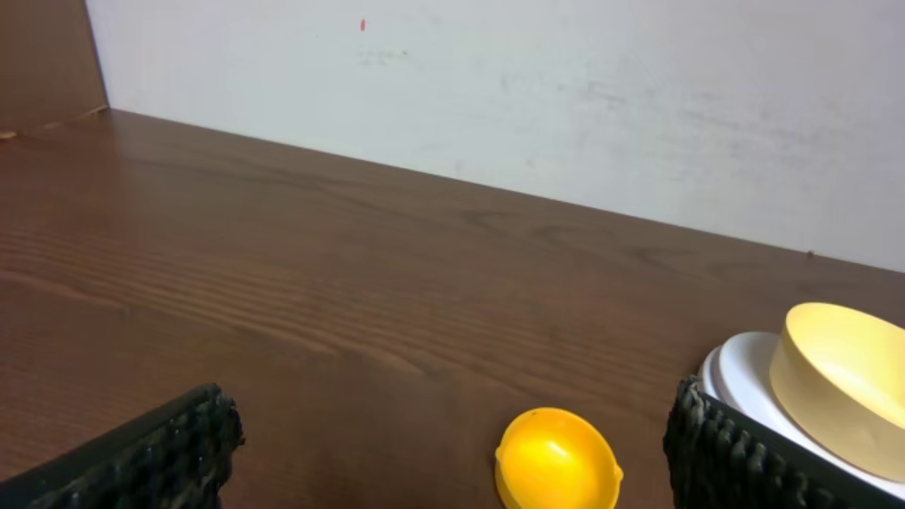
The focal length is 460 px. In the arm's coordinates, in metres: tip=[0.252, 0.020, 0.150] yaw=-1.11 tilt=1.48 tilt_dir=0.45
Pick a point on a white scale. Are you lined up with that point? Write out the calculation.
White scale: at (733, 375)
Where the gripper would land if lowered straight down: below the image
Error right in the image ≈ 0.208 m
Error up in the image ≈ 0.157 m
Image right, in the arm's axes = (cos(yaw), sin(yaw)) = (cos(-1.11), sin(-1.11)) = (0.445, -0.896)
Image up, in the arm's axes = (-sin(yaw), cos(yaw)) = (0.896, 0.445)
Move = error right · image right + error up · image up = 0.208 · (0.445, -0.896) + 0.157 · (0.896, 0.445) = (0.233, -0.117) m
Goal = tip + move = (0.252, 0.020) + (0.233, -0.117) = (0.485, -0.097) m
Distance to move = √(0.233² + (-0.117)²) = 0.261 m
Lined up (within 0.02 m)? 0.261 ≥ 0.02, so no
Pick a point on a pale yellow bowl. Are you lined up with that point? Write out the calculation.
Pale yellow bowl: at (830, 398)
Where the gripper would land if lowered straight down: below the image
Error right in the image ≈ 0.223 m
Error up in the image ≈ 0.110 m
Image right, in the arm's axes = (cos(yaw), sin(yaw)) = (cos(-1.11), sin(-1.11)) = (0.445, -0.896)
Image up, in the arm's axes = (-sin(yaw), cos(yaw)) = (0.896, 0.445)
Move = error right · image right + error up · image up = 0.223 · (0.445, -0.896) + 0.110 · (0.896, 0.445) = (0.198, -0.151) m
Goal = tip + move = (0.252, 0.020) + (0.198, -0.151) = (0.450, -0.131) m
Distance to move = √(0.198² + (-0.151)²) = 0.249 m
Lined up (within 0.02 m)? 0.249 ≥ 0.02, so no
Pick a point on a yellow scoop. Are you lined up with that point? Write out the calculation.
Yellow scoop: at (557, 468)
Where the gripper would land if lowered straight down: below the image
Error right in the image ≈ 0.083 m
Error up in the image ≈ 0.096 m
Image right, in the arm's axes = (cos(yaw), sin(yaw)) = (cos(-1.11), sin(-1.11)) = (0.445, -0.896)
Image up, in the arm's axes = (-sin(yaw), cos(yaw)) = (0.896, 0.445)
Move = error right · image right + error up · image up = 0.083 · (0.445, -0.896) + 0.096 · (0.896, 0.445) = (0.123, -0.032) m
Goal = tip + move = (0.252, 0.020) + (0.123, -0.032) = (0.375, -0.012) m
Distance to move = √(0.123² + (-0.032)²) = 0.127 m
Lined up (within 0.02 m)? 0.127 ≥ 0.02, so no
